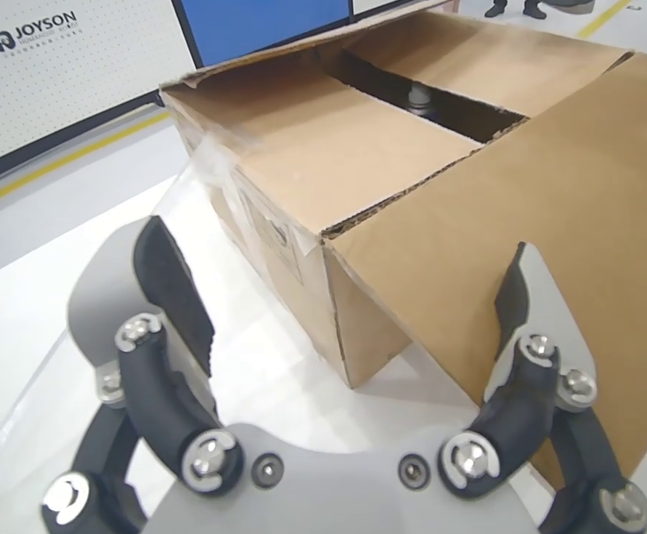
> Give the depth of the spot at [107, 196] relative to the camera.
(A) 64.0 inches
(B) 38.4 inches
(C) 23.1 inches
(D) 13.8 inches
(A)
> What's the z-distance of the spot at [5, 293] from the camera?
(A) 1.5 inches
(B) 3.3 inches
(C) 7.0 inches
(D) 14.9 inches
(D)
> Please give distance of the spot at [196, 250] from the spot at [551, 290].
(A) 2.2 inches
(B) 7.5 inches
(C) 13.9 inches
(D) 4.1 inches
(C)
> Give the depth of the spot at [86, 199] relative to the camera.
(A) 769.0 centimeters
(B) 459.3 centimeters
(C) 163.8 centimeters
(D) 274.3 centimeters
(C)
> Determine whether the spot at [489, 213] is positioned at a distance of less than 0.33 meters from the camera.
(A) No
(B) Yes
(B)
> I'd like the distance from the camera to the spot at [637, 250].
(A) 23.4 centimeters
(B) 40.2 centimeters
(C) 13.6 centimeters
(C)
